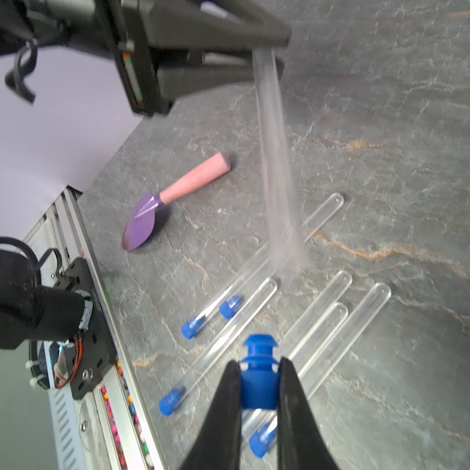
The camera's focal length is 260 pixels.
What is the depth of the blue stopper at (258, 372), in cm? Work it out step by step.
Real size ≈ 1.1 cm
Edge pixels: (241, 372), (275, 372)
Size in pixels = 275 - 241 = 34 px
Distance from the camera = focal length * real size / size in pixels = 260 * 1.1 / 34 = 8.4 cm
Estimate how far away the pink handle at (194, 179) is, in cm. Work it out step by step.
Real size ≈ 10.2 cm
Edge pixels: (161, 200), (227, 159)
Size in pixels = sqrt((227 - 161)^2 + (200 - 159)^2) = 78 px
Distance from the camera = focal length * real size / size in pixels = 260 * 10.2 / 78 = 34.0 cm
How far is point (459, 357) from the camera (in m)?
0.179
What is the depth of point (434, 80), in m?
0.261
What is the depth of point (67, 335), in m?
0.345
